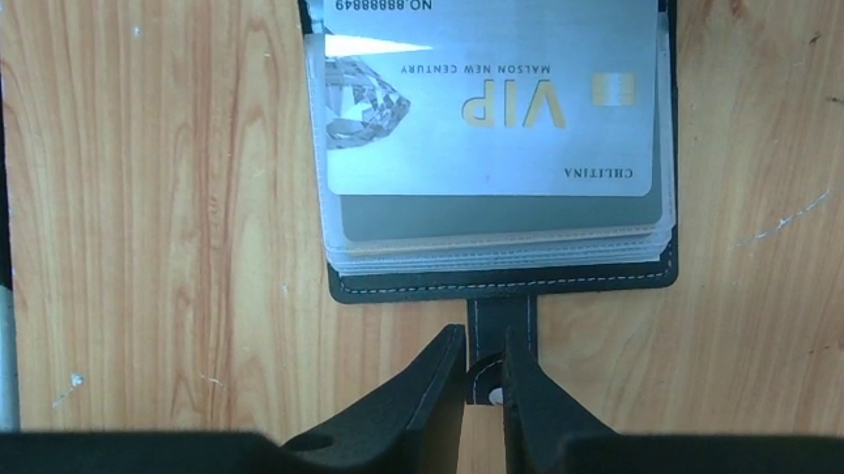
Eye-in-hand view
**Question:** How far is it from the fingertips to the silver VIP credit card at [485, 98]? Measure in centimeters. Leave out the unit.
**Answer:** 6.3

